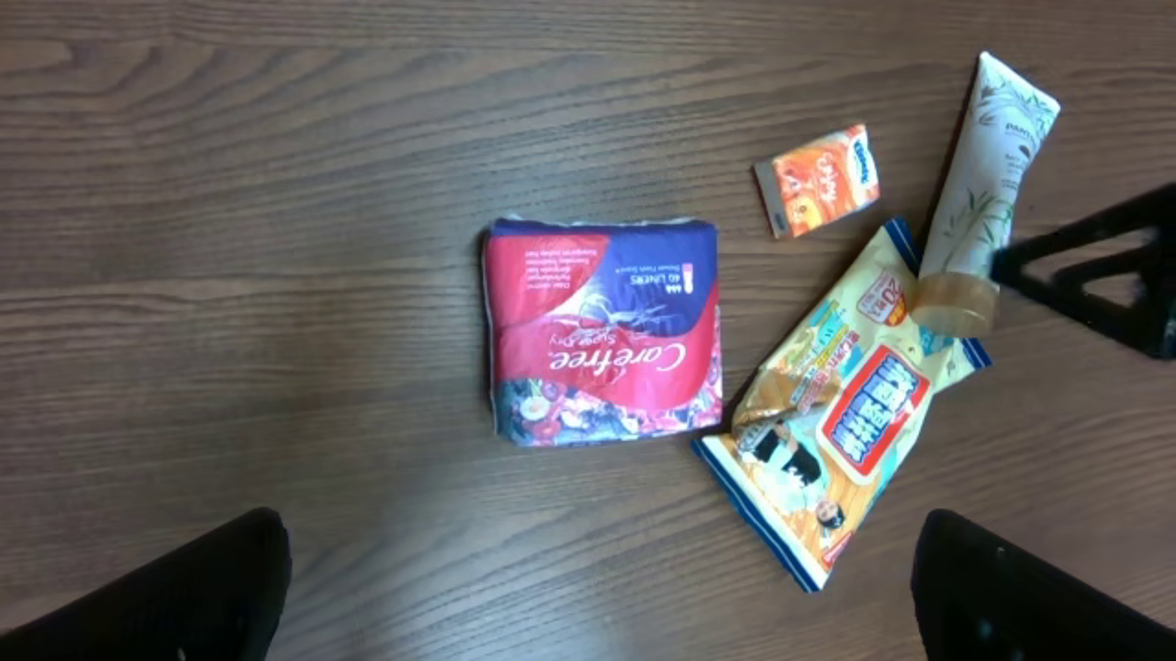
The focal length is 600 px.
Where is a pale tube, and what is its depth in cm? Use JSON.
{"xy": [985, 166], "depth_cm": 40.4}
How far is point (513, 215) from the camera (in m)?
0.362
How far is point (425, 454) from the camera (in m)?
0.359
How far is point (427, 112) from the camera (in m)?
0.346
